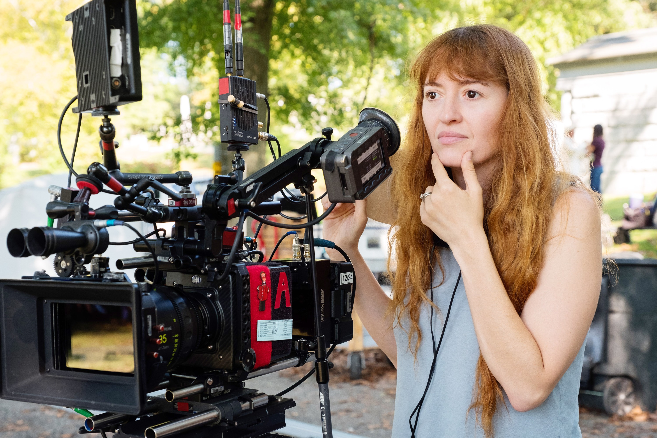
(1) dist the camera lens at pixel (181, 323) to the metal rod at pixel (274, 368) (cm)? Round it. Don't use digits.
Solution: Seventeen centimetres
(2) Tell me the distance from the viewpoint to the camera lens. (Unit: cm) Round it. Don't use digits.
Solution: One hundred fifteen centimetres
(3) What is the distance between the camera and the spot at (547, 215) (cm)? Round it. Don't use digits.
Solution: One hundred twenty-one centimetres
(4) Give me the range from the camera to the metal rod at pixel (274, 368). (Unit: cm) Round it. Don't use digits.
Solution: One hundred twenty-four centimetres
(5) Estimate the distance from the camera to the camera handle at pixel (133, 192). (Unit: cm) Round it. Don't use digits.
Solution: One hundred ten centimetres
(6) If I'm looking through this camera, how far away is the spot at (206, 360) (cm)? Round it. Don't use digits.
Solution: One hundred twenty-one centimetres
(7) If I'm looking through this camera, how far away is the spot at (543, 172) (cm)? Round it. Don't use digits.
Solution: One hundred twenty-five centimetres
